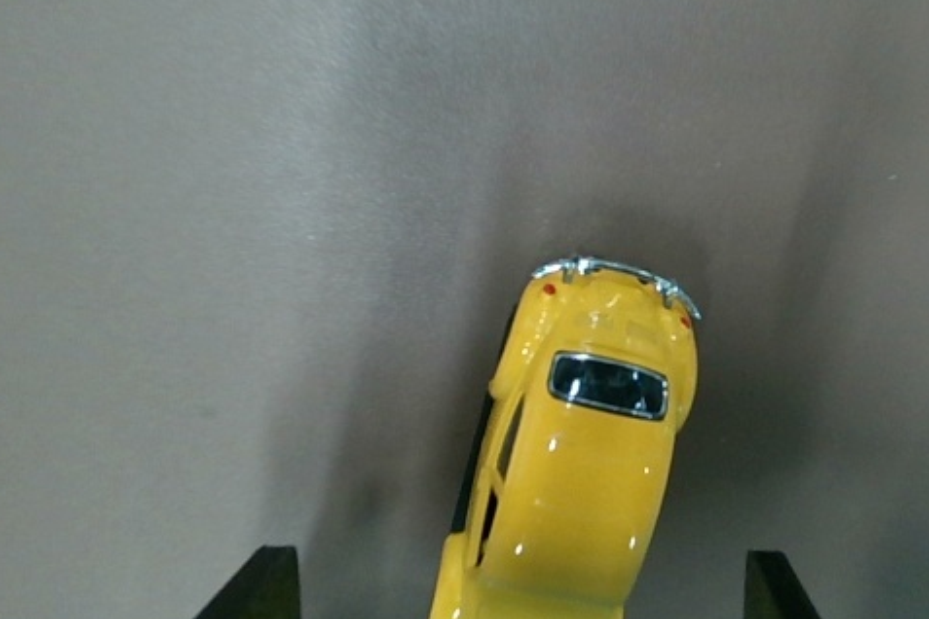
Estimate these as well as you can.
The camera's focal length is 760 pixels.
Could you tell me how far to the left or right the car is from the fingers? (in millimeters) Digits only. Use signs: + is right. +14
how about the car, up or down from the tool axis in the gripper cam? up
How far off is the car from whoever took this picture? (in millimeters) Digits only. 144
